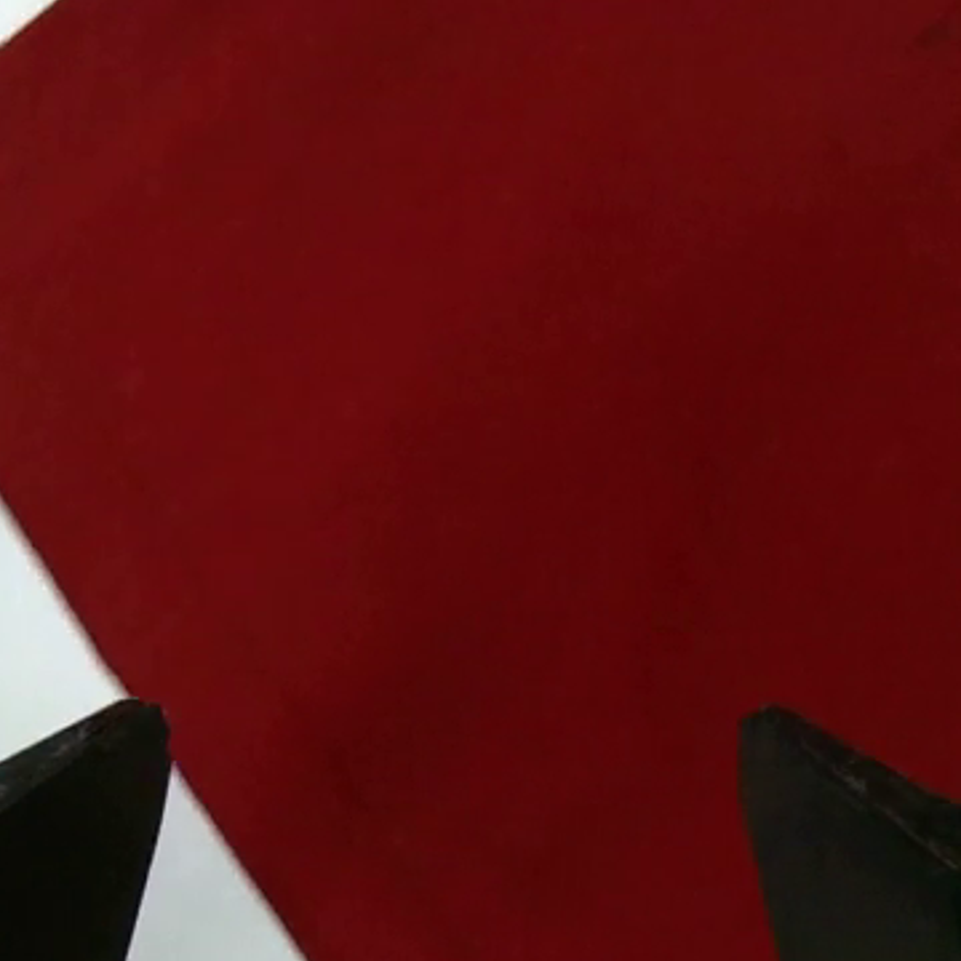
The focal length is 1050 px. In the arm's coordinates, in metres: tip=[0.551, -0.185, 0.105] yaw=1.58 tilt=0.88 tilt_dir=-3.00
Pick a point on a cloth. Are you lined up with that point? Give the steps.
Cloth: pixel (500, 369)
Where the gripper would land if lowered vertically: (516, 673)
Error right in the picture ≈ -0.002 m
Error up in the picture ≈ 0.064 m
Picture right, in the arm's axes = (cos(yaw), sin(yaw)) = (cos(1.58), sin(1.58)) = (-0.009, 1.000)
Picture up, in the arm's axes = (-sin(yaw), cos(yaw)) = (-1.000, -0.009)
Move = error right × picture right + error up × picture up = -0.002 × (-0.009, 1.000) + 0.064 × (-1.000, -0.009) = (-0.064, -0.003) m
Goal = tip + move = (0.551, -0.185) + (-0.064, -0.003) = (0.487, -0.188) m
Distance to move = √((-0.064)² + (-0.003)²) = 0.064 m
Lined up (within 0.02 m)? 0.064 ≥ 0.02, so no
